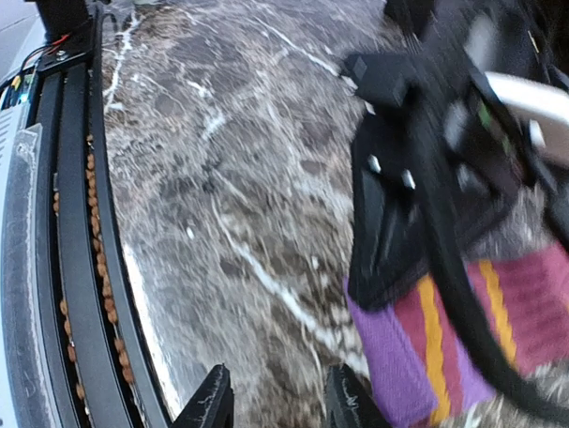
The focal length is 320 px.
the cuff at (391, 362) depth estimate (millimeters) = 135
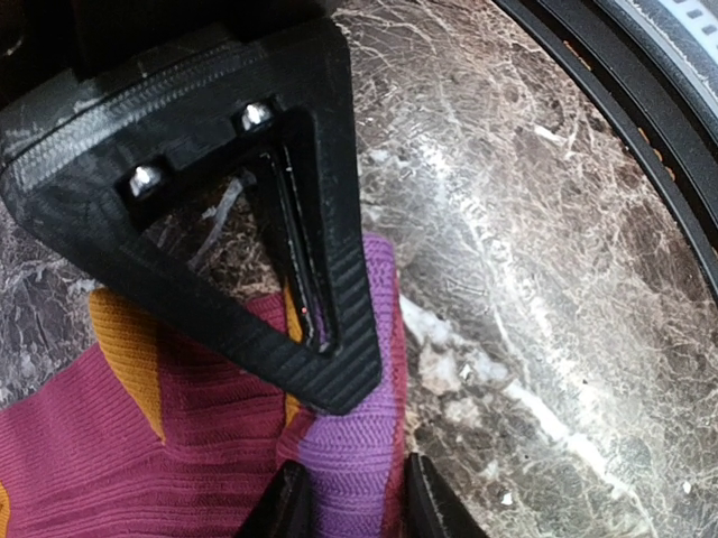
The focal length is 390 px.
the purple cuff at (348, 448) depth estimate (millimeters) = 81
